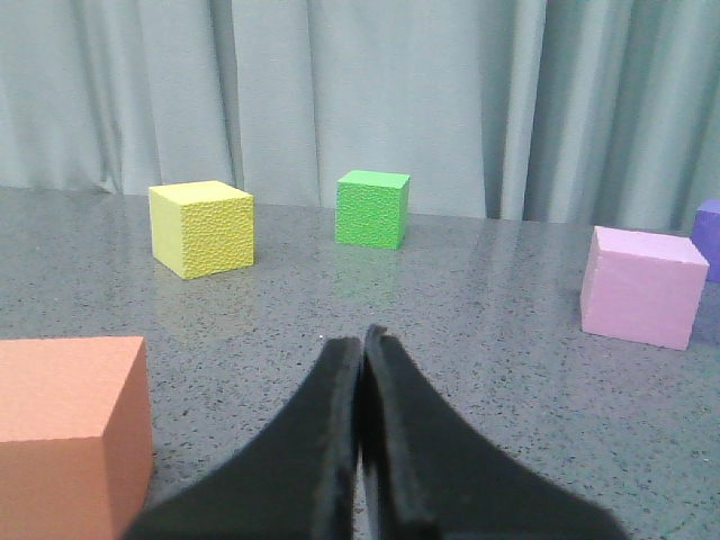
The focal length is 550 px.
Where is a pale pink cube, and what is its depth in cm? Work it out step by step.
Pixel: (644, 281)
Edge pixels: (633, 339), (653, 234)
Apparent span = sqrt((653 - 633)^2 + (339 - 234)^2) = 107 px
Actual span: about 7.5 cm
Distance from the camera = focal length * actual span / apparent span = 550 * 7.5 / 107 = 38.6 cm
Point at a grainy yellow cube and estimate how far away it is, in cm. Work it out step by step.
Pixel: (200, 219)
Edge pixels: (152, 232), (253, 226)
Apparent span = sqrt((253 - 152)^2 + (232 - 226)^2) = 101 px
Actual span: about 8.2 cm
Distance from the camera = focal length * actual span / apparent span = 550 * 8.2 / 101 = 44.7 cm
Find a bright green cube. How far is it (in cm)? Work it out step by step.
Pixel: (371, 214)
Edge pixels: (368, 245), (374, 172)
Apparent span = sqrt((374 - 368)^2 + (245 - 172)^2) = 73 px
Actual span: about 7.2 cm
Distance from the camera = focal length * actual span / apparent span = 550 * 7.2 / 73 = 54.2 cm
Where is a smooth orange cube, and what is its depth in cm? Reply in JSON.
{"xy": [75, 430], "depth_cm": 15.9}
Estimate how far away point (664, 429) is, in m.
0.276
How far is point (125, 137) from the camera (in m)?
0.636
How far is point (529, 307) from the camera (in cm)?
40.8
